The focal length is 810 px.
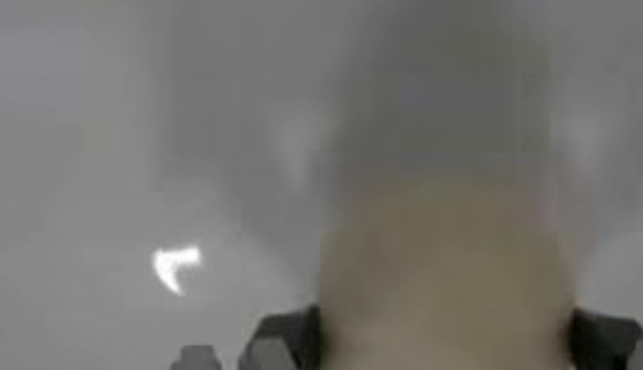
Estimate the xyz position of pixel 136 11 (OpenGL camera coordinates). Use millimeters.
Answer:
(-53, 51, -240)

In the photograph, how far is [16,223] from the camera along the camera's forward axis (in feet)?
0.809

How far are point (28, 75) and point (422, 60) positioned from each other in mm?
115

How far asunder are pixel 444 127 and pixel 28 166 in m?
0.124

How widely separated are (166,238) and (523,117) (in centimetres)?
11.6

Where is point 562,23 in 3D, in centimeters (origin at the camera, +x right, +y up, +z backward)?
(7.6, 5.1, -24.4)

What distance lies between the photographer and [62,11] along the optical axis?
239 mm

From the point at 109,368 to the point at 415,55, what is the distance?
0.132 meters

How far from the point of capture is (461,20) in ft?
0.798

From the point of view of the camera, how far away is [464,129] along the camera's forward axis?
0.248m

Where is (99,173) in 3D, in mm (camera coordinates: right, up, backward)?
(-65, 4, -247)

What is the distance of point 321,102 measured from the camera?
24.6cm

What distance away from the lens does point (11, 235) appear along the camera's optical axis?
0.810ft

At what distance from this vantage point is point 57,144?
24.5cm

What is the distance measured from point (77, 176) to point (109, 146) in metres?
0.013

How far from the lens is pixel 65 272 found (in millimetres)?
250

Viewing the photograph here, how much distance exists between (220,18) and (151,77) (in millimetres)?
27

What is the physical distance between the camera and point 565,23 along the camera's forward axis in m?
0.244
